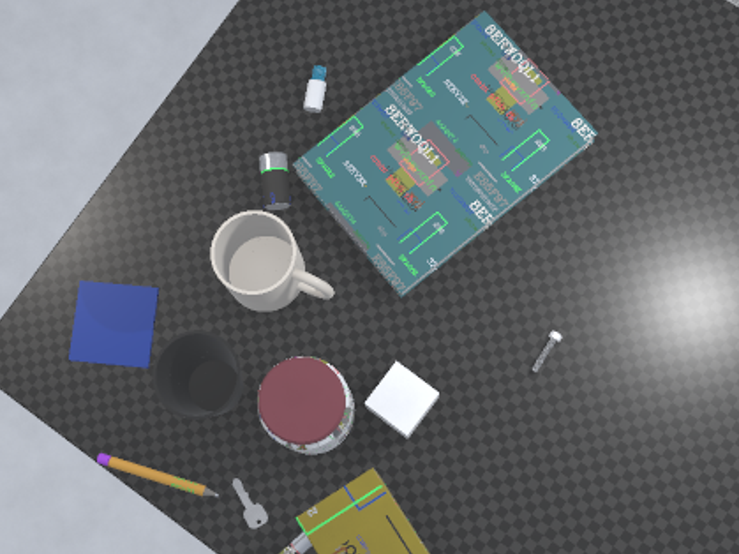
Which of these is closer to the viewer: the tile seen at (113,323) or the box seen at (369,546)?
Answer:
The box is nearer the lens.
Of the battery seen at (276,180) and the point at (16,263), which sits deeper in the scene?
Answer:
The more distant is the point at (16,263).
distance camera the mug seen at (261,262)
I need it in m. No need to be exact.
Answer:
1.10 m from the camera.
